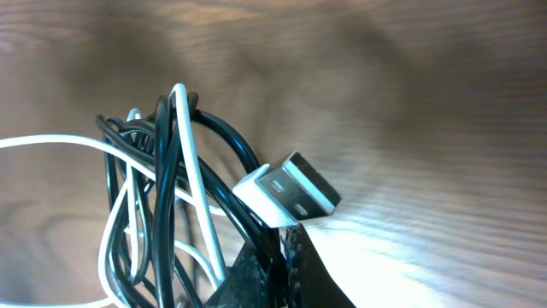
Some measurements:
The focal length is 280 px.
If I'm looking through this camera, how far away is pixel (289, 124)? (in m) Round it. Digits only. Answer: 0.19
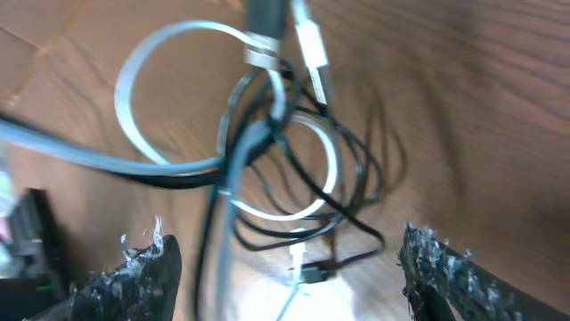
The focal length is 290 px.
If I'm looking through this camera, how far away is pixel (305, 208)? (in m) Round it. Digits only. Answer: 0.24
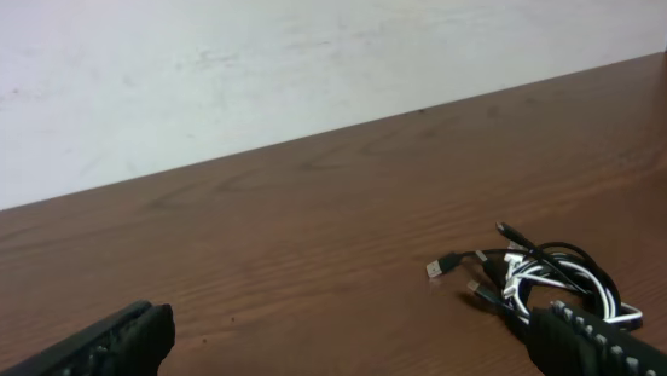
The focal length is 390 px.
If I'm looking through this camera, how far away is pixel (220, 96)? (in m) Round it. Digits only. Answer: 0.57
